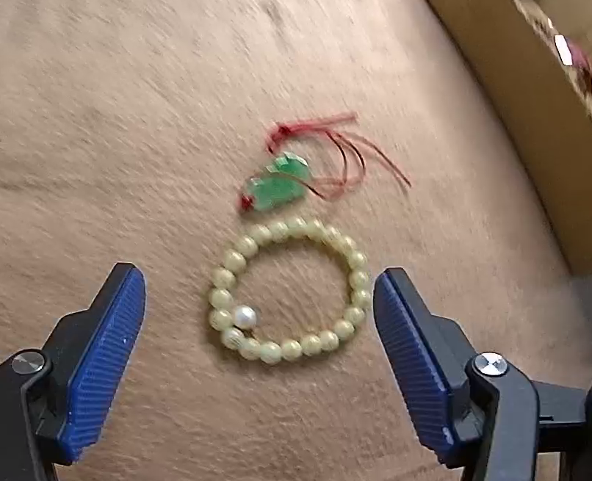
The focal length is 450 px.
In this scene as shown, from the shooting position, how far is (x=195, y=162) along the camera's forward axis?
173mm

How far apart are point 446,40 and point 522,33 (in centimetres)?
6.4

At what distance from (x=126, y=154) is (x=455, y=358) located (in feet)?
0.448

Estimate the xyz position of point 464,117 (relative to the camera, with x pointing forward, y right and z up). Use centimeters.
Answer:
(24.2, 9.9, 6.8)

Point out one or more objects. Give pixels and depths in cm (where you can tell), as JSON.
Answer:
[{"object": "pale bead bracelet", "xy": [288, 303]}, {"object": "green pendant", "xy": [275, 189], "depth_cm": 17.8}]

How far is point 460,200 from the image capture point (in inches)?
8.59

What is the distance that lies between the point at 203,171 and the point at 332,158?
58 millimetres

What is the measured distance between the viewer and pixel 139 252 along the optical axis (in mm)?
155

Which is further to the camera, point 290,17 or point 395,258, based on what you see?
point 290,17

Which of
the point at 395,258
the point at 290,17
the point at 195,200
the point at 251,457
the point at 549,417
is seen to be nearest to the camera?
the point at 549,417

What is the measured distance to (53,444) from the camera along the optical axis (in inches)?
2.46

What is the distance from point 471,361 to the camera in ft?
0.276

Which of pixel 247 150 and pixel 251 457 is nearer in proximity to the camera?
pixel 251 457

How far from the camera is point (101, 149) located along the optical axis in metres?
0.159

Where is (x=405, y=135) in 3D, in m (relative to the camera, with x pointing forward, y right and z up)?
(0.219, 0.056, 0.051)

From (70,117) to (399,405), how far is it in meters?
0.175

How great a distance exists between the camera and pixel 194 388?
0.148 metres

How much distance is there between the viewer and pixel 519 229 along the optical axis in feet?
0.752
